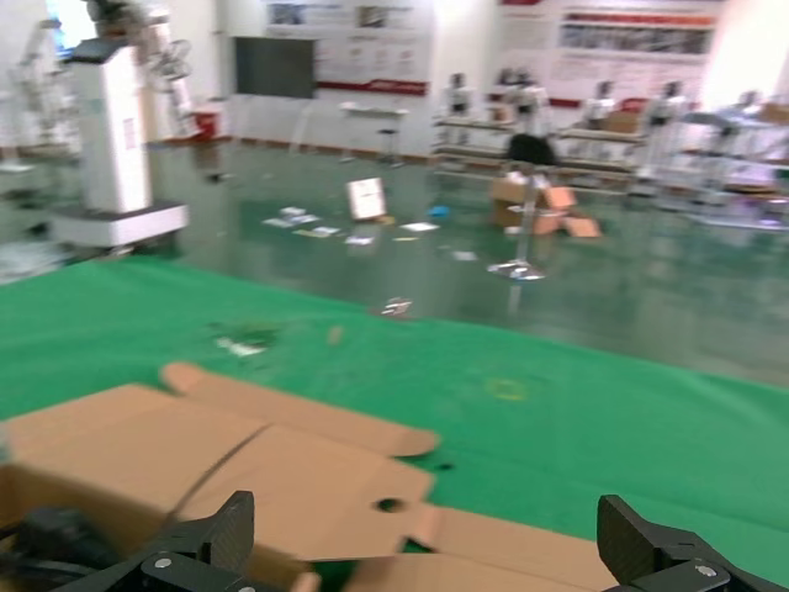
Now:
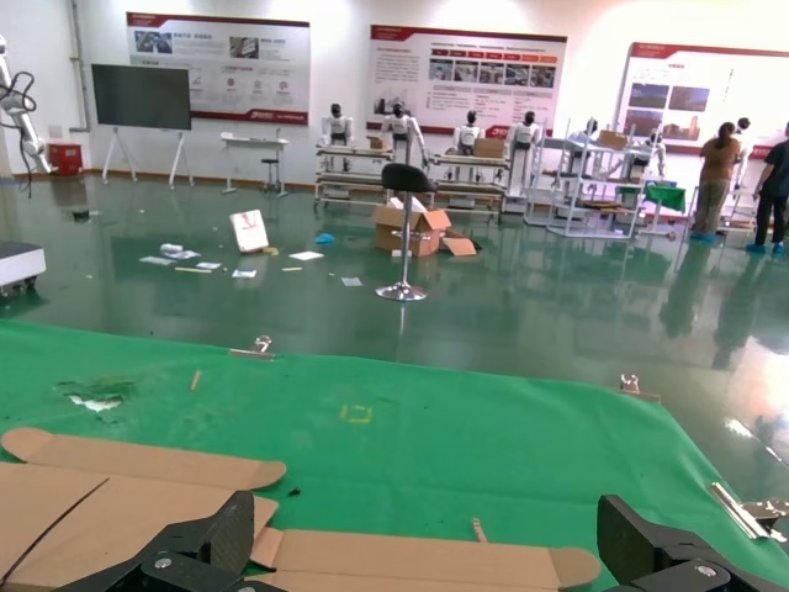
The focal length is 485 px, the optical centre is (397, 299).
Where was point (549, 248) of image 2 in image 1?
[681, 235]
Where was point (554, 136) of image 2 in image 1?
[699, 110]
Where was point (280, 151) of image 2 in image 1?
[398, 121]
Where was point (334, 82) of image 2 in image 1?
[458, 50]
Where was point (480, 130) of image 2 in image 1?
[611, 102]
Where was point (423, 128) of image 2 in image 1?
[548, 100]
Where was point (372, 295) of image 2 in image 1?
[483, 271]
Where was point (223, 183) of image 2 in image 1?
[341, 152]
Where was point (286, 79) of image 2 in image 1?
[409, 48]
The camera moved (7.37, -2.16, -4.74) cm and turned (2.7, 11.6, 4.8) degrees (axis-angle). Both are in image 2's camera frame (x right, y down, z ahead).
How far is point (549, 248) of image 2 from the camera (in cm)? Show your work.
Match in image 1: (681, 235)
Lens distortion: small
Corrected for the turn = (681, 235) rotated by (-2.7, -11.6, -4.8) degrees = (556, 245)
Disparity in x = 556 - 549 = 7 px, too small to triangulate
Estimated depth ≈ 443.3 cm
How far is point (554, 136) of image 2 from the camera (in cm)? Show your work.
Match in image 1: (699, 110)
Lens distortion: small
Corrected for the turn = (699, 110) rotated by (-2.7, -11.6, -4.8) degrees = (559, 134)
Disparity in x = 559 - 554 = 5 px, too small to triangulate
Estimated depth ≈ 489.6 cm
